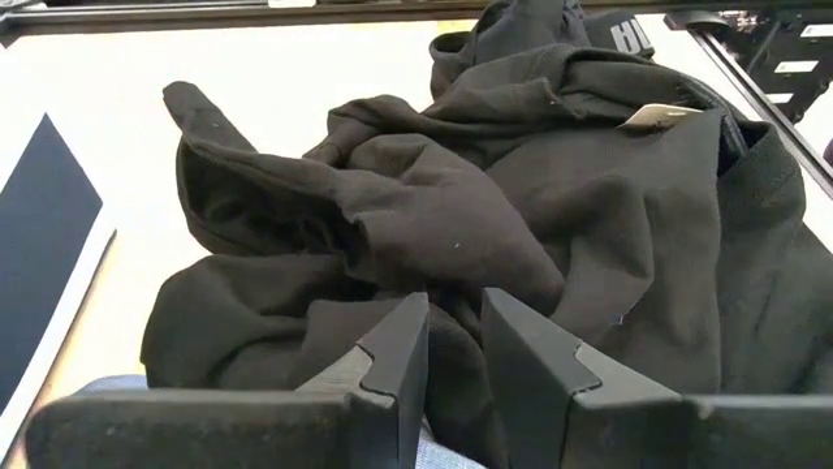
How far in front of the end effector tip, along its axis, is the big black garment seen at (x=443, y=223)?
Roughly 0.033 m
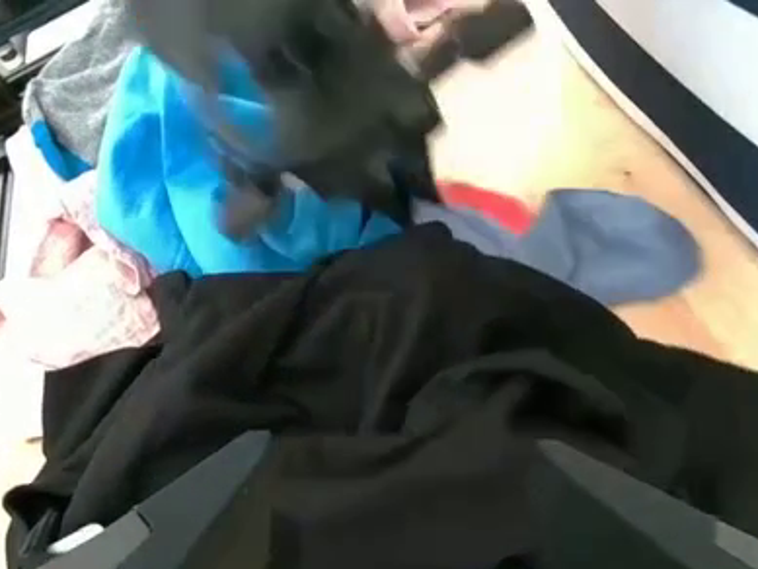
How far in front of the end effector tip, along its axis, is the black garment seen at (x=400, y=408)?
Roughly 0.136 m
